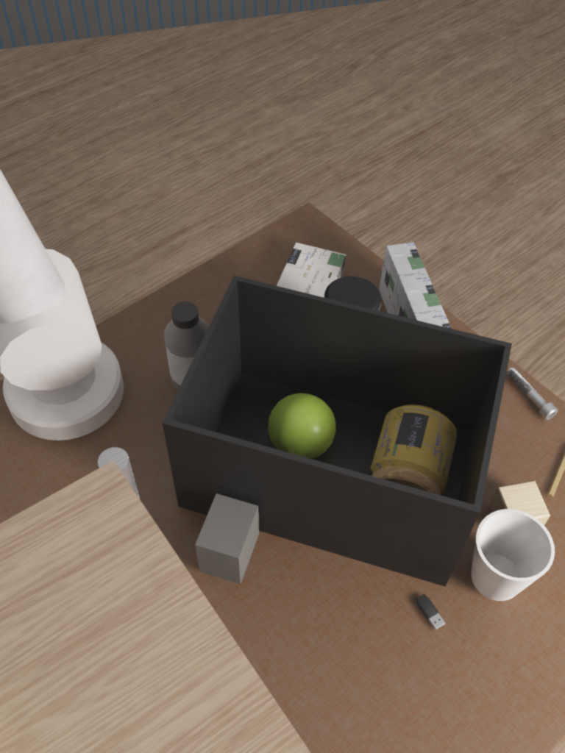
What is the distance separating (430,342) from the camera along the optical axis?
845 mm

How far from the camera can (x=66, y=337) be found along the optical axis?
82.0 cm

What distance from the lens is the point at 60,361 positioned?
844mm

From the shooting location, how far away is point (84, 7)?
2.88m

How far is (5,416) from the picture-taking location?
3.145ft

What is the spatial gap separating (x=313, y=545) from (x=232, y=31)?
2619mm

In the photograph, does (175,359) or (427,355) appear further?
(175,359)

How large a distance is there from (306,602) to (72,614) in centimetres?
45.0

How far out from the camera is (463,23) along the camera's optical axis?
3.07 metres

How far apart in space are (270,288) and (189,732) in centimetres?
54.5

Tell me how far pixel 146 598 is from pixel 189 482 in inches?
16.38

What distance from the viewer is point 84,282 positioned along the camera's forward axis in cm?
225.0

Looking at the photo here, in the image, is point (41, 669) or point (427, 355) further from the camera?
point (427, 355)

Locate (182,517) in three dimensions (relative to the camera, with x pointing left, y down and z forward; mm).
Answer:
(110, 155, 884)

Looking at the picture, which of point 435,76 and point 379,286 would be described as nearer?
point 379,286

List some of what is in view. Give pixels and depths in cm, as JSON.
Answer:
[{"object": "box", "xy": [311, 269], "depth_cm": 107.3}, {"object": "block", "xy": [227, 538], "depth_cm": 79.8}]

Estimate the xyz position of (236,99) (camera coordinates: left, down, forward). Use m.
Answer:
(0.158, -0.953, 2.765)

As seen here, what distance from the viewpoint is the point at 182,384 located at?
78.1 centimetres
